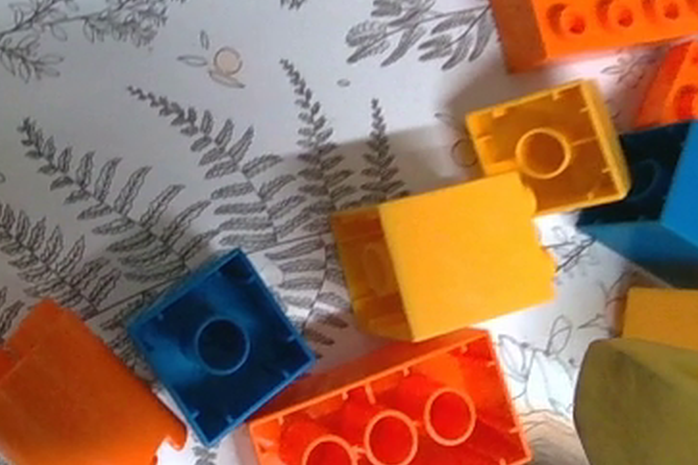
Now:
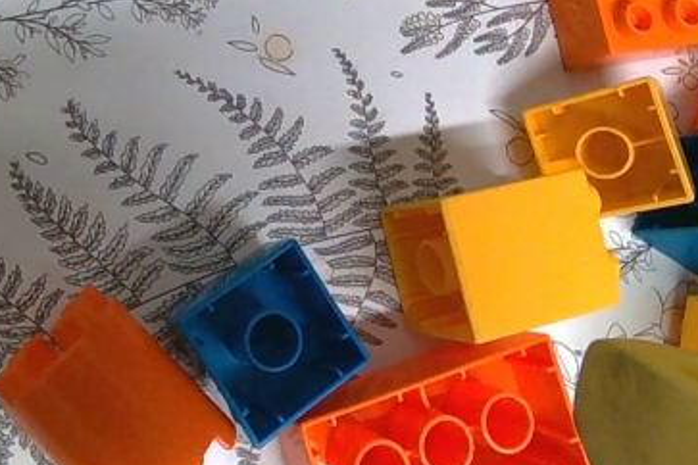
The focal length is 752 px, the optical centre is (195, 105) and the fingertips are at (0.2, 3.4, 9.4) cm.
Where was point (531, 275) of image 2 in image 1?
[467, 274]
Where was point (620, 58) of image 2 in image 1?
[558, 61]
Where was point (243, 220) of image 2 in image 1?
[196, 228]
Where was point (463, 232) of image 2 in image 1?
[400, 235]
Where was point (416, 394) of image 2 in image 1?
[362, 391]
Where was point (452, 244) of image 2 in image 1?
[390, 248]
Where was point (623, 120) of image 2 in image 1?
[564, 120]
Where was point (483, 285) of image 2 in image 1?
[421, 285]
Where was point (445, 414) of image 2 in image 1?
[389, 409]
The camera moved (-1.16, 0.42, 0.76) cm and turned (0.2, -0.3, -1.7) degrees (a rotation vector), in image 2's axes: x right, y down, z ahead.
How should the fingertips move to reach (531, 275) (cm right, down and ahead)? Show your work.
Match in image 1: (467, 274)
Lens distortion: small
With the camera's turn undone = (467, 274) rotated by (-0.2, 0.3, 1.7) degrees = (466, 285)
Parallax in x = 466 - 531 = -65 px
Pixels from centre = 466 - 195 = 271 px
Depth = (focal length * move right - pixels from centre * move ahead) / parallax = (752 * (-1.16) - 271 * 0.76) / (-65) = (-872.32 - 205.96) / (-65) = -1078.28 / (-65) = 16.6 cm
Right of the camera = (x - centre x) * depth / focal length = (531 - 195) * 16.6 / 752 = 7.4 cm
Down from the camera = (y - centre y) * depth / focal length = (275 - 105) * 16.6 / 752 = 3.8 cm
From the fingertips = (right, down, depth) - fingertips = (7.4, 3.8, 16.6) - (0.2, 3.4, 9.4) = (7.2, 0.4, 7.2) cm
Between the fingers? no
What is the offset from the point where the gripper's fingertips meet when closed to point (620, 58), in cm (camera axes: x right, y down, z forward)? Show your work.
Match in image 1: (558, 61)
Lens distortion: small
With the camera's turn undone = (558, 61) rotated by (-0.2, 0.3, 1.7) degrees = (564, 74)
Parallax in x = 564 - 620 = -56 px
Pixels from centre = 564 - 195 = 369 px
Depth = (focal length * move right - pixels from centre * move ahead) / parallax = (752 * (-1.16) - 369 * 0.76) / (-56) = (-872.32 - 280.44) / (-56) = -1152.76 / (-56) = 20.6 cm
Right of the camera = (x - centre x) * depth / focal length = (620 - 195) * 20.6 / 752 = 11.6 cm
Down from the camera = (y - centre y) * depth / focal length = (58 - 105) * 20.6 / 752 = -1.3 cm
From the fingertips = (right, down, depth) - fingertips = (11.6, -1.3, 20.6) - (0.2, 3.4, 9.4) = (11.4, -4.7, 11.2) cm
Between the fingers? no
